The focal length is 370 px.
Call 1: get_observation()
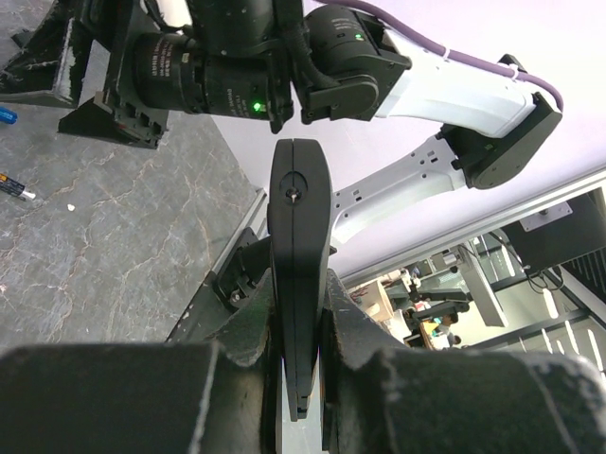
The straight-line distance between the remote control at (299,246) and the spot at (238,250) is 19.6 inches.
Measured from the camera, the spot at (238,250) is 22.2 inches away.
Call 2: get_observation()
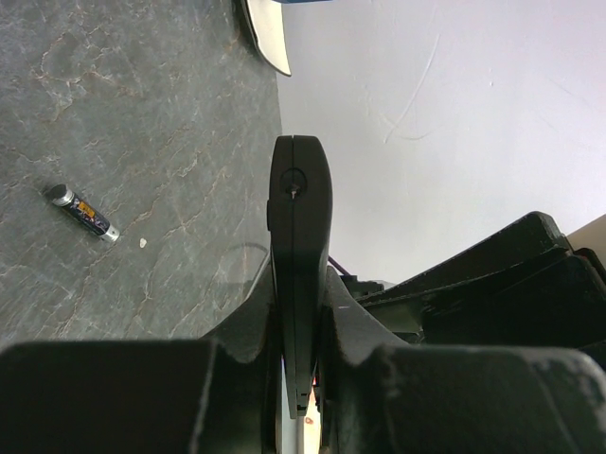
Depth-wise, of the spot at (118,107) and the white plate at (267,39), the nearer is the spot at (118,107).
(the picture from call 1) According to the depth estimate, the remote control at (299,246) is 3.1 inches from the camera.
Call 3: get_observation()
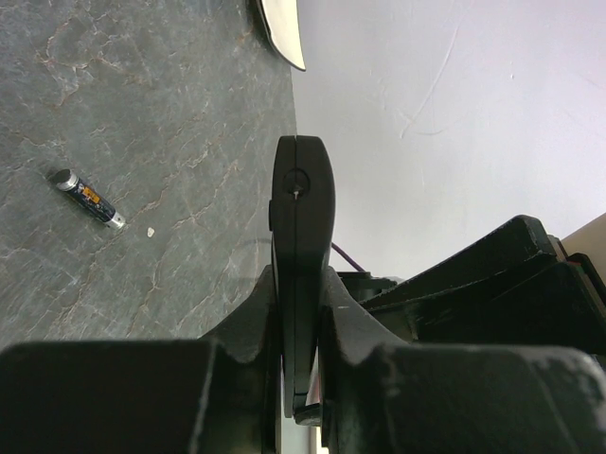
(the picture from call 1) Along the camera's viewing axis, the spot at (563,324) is 160.1 inches out.
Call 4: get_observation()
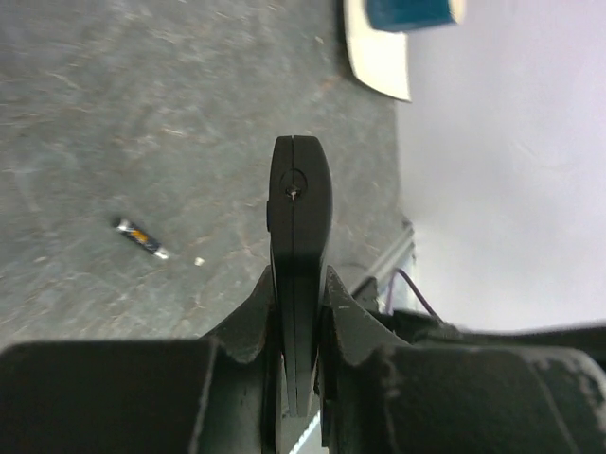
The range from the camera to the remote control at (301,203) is 3.1 inches.
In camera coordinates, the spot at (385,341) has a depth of 3.1 inches.
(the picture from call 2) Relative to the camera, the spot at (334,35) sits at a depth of 24.7 inches.
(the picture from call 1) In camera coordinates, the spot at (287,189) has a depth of 3.2 inches.
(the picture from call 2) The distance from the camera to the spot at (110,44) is 8.4 inches.
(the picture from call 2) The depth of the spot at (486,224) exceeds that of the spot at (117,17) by 20.4 inches.
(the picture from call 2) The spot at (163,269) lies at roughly 10.5 inches from the camera.
